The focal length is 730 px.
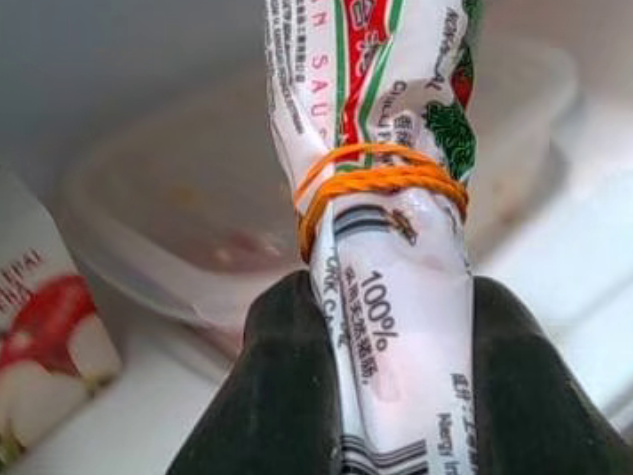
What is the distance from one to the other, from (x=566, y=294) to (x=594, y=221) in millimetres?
45

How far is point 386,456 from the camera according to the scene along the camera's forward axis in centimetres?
6.5

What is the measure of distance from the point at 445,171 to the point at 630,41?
0.283 m

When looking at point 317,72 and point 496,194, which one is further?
point 496,194

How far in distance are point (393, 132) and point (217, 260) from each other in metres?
0.131

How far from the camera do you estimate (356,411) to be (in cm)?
6.8

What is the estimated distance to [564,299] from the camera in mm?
265

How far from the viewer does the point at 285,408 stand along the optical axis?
0.210ft

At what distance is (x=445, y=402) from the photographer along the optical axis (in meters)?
0.066

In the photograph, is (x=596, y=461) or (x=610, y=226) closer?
(x=596, y=461)

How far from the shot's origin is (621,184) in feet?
1.013

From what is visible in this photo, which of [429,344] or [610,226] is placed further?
[610,226]

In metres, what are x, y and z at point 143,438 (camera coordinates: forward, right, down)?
(0.238, -0.057, 0.067)

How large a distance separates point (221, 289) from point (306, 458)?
0.143m

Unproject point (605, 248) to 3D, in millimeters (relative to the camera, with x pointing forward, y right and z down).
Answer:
(282, 114, 5)

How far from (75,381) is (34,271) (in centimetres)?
4.4

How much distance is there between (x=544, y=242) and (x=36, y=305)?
0.190 meters

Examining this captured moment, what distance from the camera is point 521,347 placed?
6.8 cm

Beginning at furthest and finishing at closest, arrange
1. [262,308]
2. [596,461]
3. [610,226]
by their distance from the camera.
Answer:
[610,226]
[262,308]
[596,461]

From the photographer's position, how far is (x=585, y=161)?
0.323 metres

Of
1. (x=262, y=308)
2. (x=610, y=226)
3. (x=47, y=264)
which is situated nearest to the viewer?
(x=262, y=308)

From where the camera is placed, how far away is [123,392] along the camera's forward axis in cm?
25.3

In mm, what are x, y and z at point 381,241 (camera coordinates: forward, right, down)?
(78, 7, 1)
